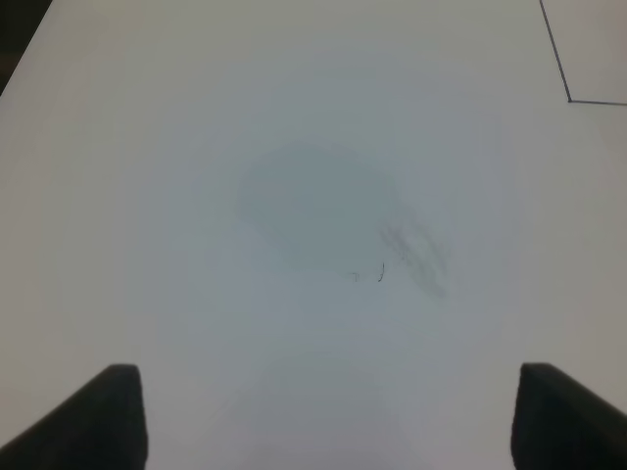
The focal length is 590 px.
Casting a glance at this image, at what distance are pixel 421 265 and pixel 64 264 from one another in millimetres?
238

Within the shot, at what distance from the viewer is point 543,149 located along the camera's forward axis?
0.459m

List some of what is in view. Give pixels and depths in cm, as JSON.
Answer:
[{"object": "black rectangle", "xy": [569, 98], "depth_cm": 49.2}]

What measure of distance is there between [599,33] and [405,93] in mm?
196

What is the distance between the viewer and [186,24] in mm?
543

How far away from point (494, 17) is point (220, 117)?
0.272m

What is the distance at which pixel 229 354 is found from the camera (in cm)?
36.4

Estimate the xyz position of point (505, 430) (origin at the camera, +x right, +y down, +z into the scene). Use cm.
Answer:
(10.8, 11.2, 33.8)

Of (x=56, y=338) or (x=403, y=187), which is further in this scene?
(x=403, y=187)

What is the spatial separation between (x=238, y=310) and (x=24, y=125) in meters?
0.240

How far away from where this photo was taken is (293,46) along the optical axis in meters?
0.527

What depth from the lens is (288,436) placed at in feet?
1.104

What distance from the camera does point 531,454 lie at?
0.367 ft

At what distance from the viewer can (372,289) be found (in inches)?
15.33

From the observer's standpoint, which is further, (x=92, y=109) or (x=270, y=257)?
(x=92, y=109)

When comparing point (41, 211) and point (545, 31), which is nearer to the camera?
point (41, 211)

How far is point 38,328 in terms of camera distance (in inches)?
14.68

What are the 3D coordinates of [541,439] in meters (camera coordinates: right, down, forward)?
(0.041, 0.037, 0.108)
